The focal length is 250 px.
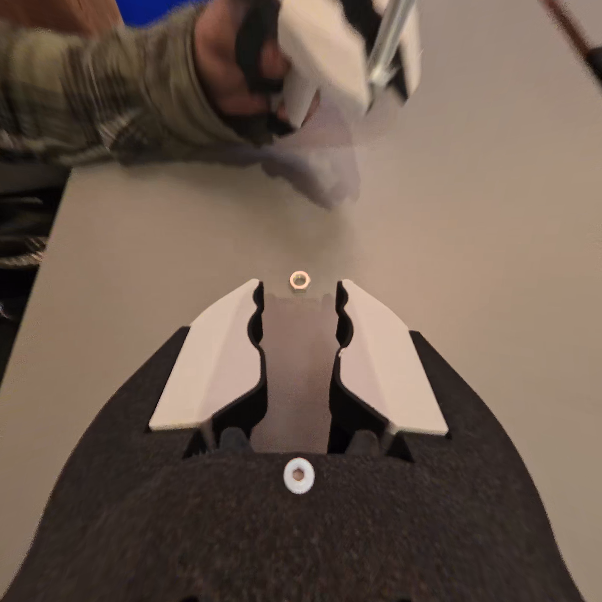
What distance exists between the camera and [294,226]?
0.237 m

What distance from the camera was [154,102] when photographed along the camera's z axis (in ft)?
0.734

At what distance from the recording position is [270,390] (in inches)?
7.45

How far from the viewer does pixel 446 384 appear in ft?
0.238

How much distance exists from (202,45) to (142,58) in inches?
3.16

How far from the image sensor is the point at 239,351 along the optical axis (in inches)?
3.25

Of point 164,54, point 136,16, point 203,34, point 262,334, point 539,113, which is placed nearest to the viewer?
point 262,334

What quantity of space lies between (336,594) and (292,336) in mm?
166

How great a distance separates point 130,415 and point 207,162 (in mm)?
279

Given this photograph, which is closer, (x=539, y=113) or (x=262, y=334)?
(x=262, y=334)

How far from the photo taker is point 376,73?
115mm

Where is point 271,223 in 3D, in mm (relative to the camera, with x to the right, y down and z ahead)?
(-27, -74, 239)

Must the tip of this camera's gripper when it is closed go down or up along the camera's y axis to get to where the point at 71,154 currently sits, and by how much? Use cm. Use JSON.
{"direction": "up", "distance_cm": 14.5}

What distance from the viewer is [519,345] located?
18.9cm

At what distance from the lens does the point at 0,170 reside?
35.4cm

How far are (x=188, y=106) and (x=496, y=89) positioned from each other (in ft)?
1.074

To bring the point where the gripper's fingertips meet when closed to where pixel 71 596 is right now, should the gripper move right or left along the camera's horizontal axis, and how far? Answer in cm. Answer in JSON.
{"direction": "left", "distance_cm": 3.2}

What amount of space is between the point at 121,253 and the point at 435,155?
32.1cm

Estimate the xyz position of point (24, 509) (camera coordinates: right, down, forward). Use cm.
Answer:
(-18.9, 14.3, 17.3)

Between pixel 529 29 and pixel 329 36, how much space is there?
0.403 metres

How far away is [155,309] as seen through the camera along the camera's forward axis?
8.52 inches

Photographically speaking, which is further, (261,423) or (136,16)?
(136,16)

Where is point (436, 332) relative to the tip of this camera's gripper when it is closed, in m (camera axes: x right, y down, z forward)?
(0.105, 0.034, 0.052)

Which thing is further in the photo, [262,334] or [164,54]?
[164,54]

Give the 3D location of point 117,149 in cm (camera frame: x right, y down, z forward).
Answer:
(-18.5, -15.3, 25.5)

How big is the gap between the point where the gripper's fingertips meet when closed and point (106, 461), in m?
0.108

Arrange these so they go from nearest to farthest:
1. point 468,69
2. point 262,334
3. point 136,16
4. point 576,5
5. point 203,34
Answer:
point 262,334, point 203,34, point 136,16, point 468,69, point 576,5
